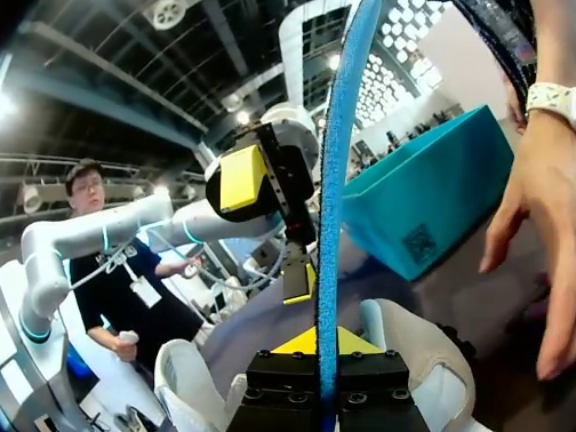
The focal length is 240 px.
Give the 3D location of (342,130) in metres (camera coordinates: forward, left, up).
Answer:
(0.068, -0.015, 0.026)

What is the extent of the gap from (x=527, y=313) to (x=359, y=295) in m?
0.271

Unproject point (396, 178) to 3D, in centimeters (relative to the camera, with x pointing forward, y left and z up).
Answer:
(27.7, -13.3, 4.9)

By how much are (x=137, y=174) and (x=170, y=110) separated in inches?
87.05

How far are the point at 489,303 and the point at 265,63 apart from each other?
23.644ft

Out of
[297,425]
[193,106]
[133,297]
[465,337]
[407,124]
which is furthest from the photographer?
[407,124]

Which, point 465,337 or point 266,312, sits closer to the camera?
point 465,337

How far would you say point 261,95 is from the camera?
22.701ft

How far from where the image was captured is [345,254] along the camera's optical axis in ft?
1.991

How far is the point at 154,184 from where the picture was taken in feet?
22.613

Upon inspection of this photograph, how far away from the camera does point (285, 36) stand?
182.49 inches

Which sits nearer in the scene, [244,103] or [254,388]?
[254,388]

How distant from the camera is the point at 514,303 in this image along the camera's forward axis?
0.127 metres

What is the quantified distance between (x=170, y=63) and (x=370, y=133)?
20.631ft

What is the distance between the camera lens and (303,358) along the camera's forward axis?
0.254ft

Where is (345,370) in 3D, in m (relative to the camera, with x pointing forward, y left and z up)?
(0.068, -0.018, -0.052)

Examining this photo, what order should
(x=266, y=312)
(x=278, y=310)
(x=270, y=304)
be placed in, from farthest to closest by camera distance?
(x=270, y=304) → (x=266, y=312) → (x=278, y=310)

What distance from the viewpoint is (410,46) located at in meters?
4.912

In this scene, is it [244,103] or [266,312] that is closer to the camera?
[266,312]

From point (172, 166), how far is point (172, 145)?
857 mm

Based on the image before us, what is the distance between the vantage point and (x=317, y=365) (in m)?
0.073

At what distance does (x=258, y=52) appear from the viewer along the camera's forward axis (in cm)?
527.4

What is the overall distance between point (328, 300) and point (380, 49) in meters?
8.611
